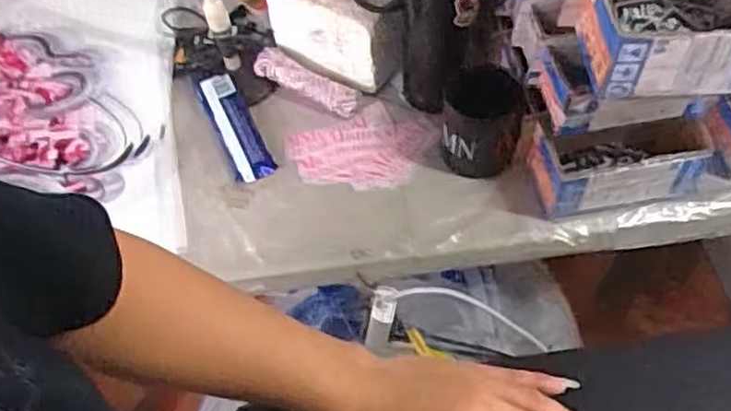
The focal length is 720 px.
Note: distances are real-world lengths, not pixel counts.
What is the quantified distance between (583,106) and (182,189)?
448mm

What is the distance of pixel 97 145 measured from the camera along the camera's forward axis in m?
0.88

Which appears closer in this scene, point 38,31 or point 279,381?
point 279,381

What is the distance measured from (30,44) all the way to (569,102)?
722 mm

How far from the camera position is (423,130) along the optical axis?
849 millimetres

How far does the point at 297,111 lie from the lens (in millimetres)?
893

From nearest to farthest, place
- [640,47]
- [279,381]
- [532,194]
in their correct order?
[279,381] → [640,47] → [532,194]

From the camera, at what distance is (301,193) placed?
814 mm

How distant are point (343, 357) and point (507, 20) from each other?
0.48 metres

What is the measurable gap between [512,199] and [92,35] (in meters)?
0.59

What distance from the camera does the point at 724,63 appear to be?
2.005ft

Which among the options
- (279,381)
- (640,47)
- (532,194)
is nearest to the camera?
(279,381)

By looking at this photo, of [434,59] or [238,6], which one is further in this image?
[238,6]

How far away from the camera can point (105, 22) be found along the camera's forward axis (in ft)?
3.20

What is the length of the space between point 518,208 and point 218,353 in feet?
1.49

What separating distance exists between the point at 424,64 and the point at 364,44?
0.242 feet

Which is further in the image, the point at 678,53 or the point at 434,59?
the point at 434,59

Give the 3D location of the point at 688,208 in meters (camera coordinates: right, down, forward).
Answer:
(0.350, 0.003, 0.788)

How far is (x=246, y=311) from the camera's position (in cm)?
47.9

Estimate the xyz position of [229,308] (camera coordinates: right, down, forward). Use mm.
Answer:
(-89, 67, 473)

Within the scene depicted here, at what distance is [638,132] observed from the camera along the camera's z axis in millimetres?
796

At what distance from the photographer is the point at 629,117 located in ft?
2.34

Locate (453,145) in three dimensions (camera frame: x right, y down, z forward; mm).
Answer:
(98, -67, 800)
